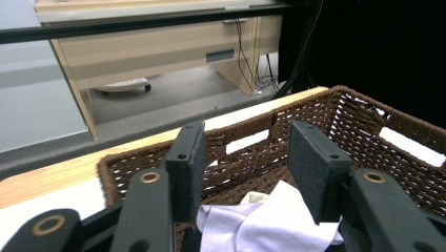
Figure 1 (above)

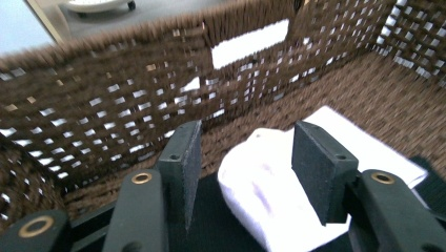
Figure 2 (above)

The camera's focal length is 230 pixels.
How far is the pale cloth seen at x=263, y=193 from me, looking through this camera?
145 millimetres
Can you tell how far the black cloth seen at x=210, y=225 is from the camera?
166 millimetres
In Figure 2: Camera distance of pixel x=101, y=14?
1616 millimetres
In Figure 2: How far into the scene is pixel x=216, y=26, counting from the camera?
158 millimetres
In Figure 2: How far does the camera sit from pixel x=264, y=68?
209 millimetres
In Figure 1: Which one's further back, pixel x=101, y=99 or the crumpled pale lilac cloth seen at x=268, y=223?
pixel x=101, y=99
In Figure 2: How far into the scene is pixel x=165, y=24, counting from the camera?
141 millimetres
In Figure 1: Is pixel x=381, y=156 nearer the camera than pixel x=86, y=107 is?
yep
